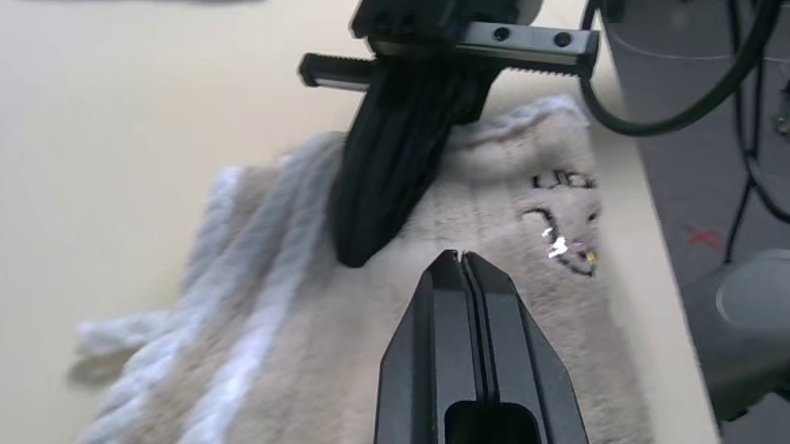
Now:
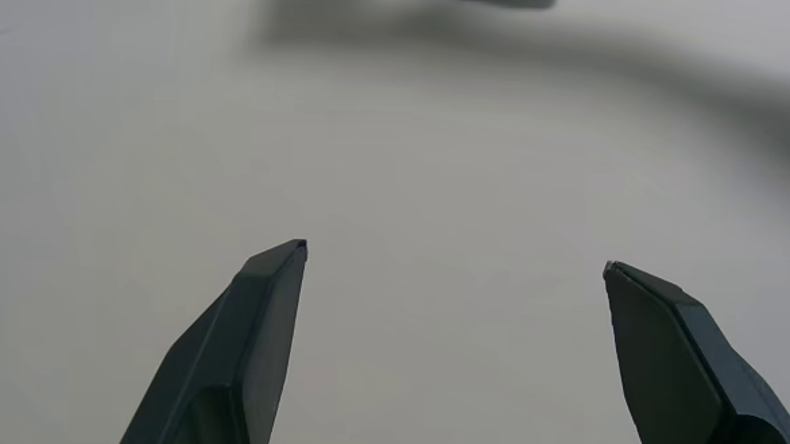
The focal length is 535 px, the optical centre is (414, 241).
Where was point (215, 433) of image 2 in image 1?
on the gripper
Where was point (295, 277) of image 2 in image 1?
on the gripper
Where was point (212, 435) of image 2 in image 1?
on the gripper
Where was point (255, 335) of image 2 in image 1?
on the gripper
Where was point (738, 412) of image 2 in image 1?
on the gripper
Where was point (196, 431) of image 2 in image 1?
on the gripper
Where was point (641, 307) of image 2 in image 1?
on the gripper
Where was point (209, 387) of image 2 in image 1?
on the gripper
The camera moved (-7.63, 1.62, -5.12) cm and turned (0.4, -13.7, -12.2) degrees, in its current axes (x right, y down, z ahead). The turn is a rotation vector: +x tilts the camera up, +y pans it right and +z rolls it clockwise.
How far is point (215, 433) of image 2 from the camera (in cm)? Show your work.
In image 1: it moves with the camera, so can't triangulate
Depth by eye ≈ 8.2 cm
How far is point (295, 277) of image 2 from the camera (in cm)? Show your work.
In image 1: it moves with the camera, so can't triangulate
Depth by eye ≈ 11.9 cm
